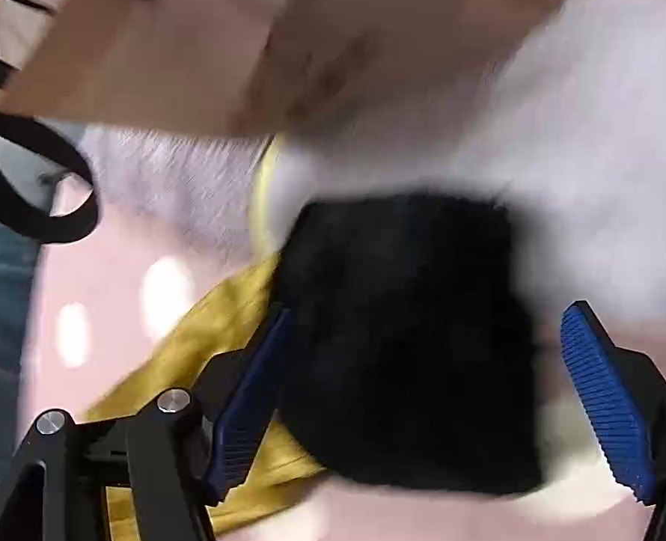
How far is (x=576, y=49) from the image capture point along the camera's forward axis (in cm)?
21.5

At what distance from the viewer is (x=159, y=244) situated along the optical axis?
40.5 cm

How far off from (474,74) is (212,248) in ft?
0.79

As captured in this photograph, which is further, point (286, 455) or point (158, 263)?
point (158, 263)

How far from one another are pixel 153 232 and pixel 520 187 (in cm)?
33.0

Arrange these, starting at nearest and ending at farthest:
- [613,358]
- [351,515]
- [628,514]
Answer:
[613,358], [628,514], [351,515]

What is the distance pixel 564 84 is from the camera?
219mm

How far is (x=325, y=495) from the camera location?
0.947ft

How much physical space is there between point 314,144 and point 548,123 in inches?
6.02

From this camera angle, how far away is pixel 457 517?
24.0 cm

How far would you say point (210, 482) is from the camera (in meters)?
0.07

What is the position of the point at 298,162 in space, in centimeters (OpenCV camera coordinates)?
(-2.4, -7.2, 30.7)

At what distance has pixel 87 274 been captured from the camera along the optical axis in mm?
479

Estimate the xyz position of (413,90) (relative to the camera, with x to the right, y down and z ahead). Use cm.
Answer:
(4.7, -10.9, 26.1)

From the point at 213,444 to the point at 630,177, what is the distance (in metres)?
0.23

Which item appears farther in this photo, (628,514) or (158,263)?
(158,263)

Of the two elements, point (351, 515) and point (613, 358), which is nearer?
point (613, 358)

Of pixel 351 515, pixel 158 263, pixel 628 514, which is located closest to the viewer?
pixel 628 514

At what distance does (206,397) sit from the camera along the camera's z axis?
0.09m

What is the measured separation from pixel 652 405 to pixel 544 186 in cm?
17.8

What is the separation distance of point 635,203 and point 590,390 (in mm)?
155

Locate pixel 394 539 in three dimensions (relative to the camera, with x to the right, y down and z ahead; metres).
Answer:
(0.029, 0.173, 0.256)

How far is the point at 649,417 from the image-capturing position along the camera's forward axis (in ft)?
0.22
